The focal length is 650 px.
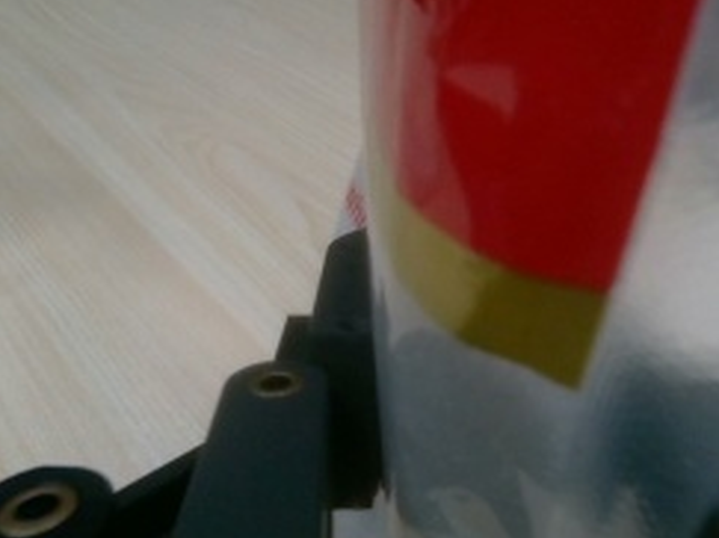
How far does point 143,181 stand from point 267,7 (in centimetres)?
32.0

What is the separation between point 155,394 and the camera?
201 millimetres

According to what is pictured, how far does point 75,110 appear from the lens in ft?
1.154

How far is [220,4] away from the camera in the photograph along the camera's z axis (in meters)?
0.552

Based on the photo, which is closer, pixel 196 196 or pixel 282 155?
pixel 196 196

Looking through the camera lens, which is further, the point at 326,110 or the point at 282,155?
the point at 326,110

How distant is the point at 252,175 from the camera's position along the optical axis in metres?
0.314

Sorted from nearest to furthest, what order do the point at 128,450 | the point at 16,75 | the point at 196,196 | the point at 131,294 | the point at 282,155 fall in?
1. the point at 128,450
2. the point at 131,294
3. the point at 196,196
4. the point at 282,155
5. the point at 16,75

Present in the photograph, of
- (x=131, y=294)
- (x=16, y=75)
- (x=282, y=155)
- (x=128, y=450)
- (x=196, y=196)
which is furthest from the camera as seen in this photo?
(x=16, y=75)

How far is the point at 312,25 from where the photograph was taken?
0.529 m

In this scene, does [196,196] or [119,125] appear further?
[119,125]

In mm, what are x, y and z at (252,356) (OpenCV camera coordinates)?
(-35, 29, 218)

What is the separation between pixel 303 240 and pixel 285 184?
48mm

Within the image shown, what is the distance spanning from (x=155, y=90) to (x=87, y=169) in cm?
10.5

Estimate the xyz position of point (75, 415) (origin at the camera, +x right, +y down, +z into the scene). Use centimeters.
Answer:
(-8.2, 4.2, 19.1)

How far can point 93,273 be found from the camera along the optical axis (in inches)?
9.59

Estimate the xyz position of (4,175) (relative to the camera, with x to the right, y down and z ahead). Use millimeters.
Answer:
(-158, -42, 291)

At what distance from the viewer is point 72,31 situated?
454 mm

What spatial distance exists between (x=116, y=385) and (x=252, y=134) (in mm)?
187

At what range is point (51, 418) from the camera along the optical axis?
0.622ft

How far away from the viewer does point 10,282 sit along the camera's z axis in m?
0.235

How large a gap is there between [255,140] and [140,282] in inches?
5.13

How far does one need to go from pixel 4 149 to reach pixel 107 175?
0.056 meters
